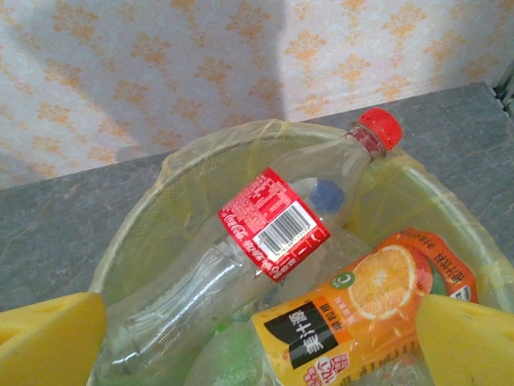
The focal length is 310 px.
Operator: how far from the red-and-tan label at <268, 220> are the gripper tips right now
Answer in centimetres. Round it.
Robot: 9 cm
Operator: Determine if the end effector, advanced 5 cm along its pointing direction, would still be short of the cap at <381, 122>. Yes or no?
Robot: yes
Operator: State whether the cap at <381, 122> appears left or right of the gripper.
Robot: right
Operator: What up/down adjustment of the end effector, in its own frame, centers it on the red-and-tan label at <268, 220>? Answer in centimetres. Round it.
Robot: down: 2 cm
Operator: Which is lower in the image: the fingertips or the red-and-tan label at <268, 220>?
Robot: the fingertips
